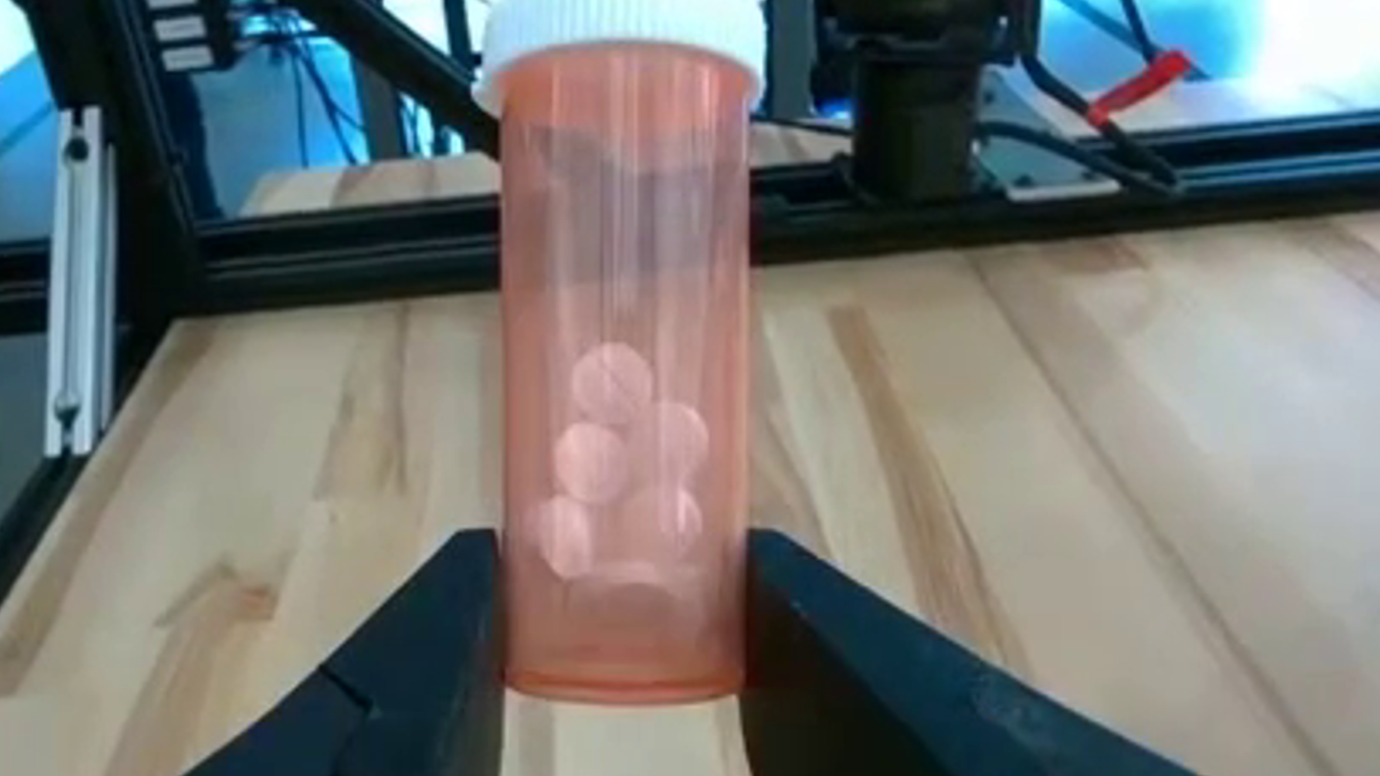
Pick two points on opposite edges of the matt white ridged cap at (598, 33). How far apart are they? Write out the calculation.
True size ≈ 2.5 cm
Edges: (481, 44), (762, 19)
Size in pixels = sqrt((762 - 481)^2 + (44 - 19)^2) = 282 px
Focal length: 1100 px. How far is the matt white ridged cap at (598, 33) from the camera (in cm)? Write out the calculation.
Depth = focal length * true size / size in pixels = 1100 * 2.5 / 282 = 9.8 cm
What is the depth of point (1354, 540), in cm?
32.1
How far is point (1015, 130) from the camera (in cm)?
49.6
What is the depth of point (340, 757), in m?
0.063
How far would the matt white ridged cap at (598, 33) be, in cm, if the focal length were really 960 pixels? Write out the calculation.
Depth = focal length * true size / size in pixels = 960 * 2.5 / 282 = 8.5 cm
